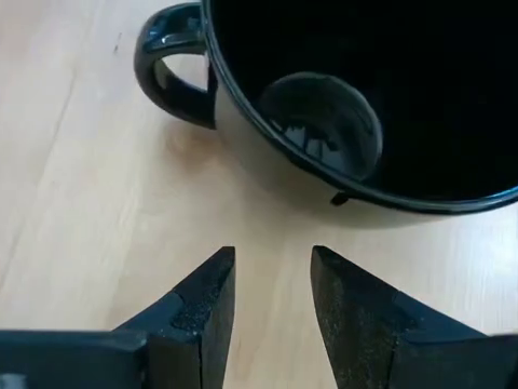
alignment offset from the gripper axis to the handle at (169,37) (cm; positive means right and down): -3.3, -6.6
the black-inside mug horizontal side vs hand: right
up-down alignment to the black-inside mug, tool frame (cm; positive means down): -5.6
